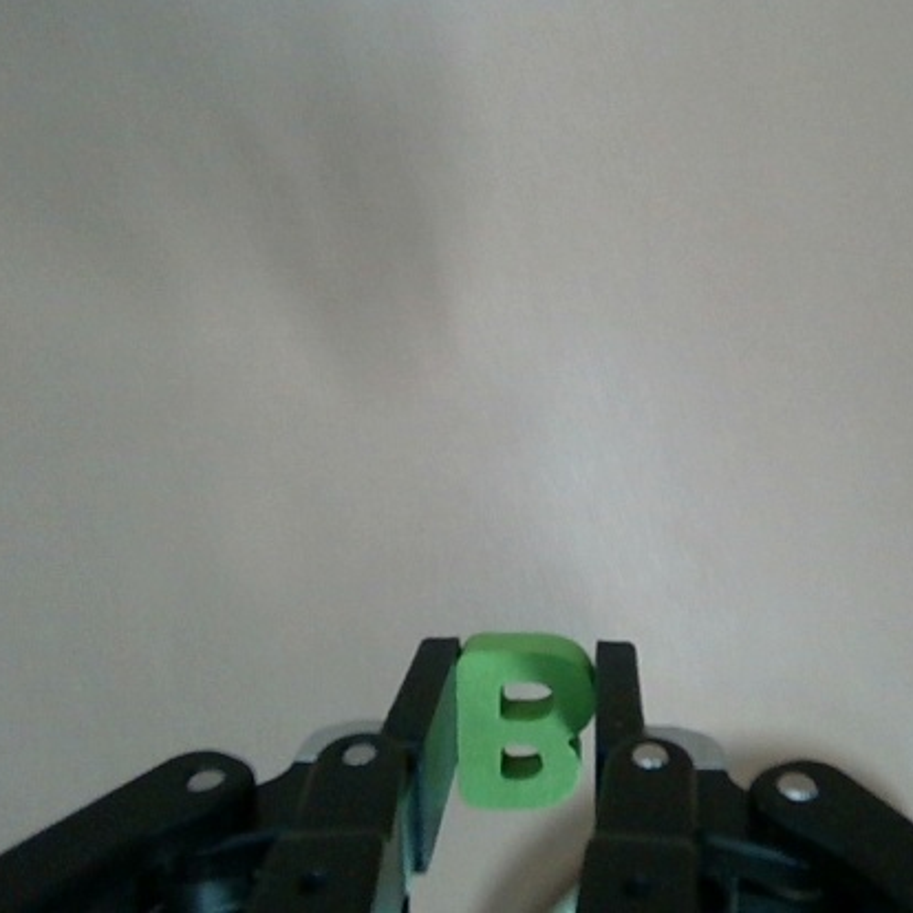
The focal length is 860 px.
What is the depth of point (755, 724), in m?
0.318
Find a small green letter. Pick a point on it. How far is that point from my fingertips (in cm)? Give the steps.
Where the fingertips would meet: pixel (526, 716), depth ~ 16.4 cm
Small green letter: pixel (532, 764), depth ~ 15.0 cm
Ahead = object depth - fingertip depth = 15.0 - 16.4 = -1.4 cm
Right of the fingertips ~ 0.2 cm
Down from the fingertips ~ 0.3 cm
Total distance = sqrt(ahead**2 + right**2 + down**2) = sqrt((-1.4)**2 + 0.2**2 + 0.3**2) = 1.4 cm
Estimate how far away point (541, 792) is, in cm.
14.8
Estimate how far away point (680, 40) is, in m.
0.243
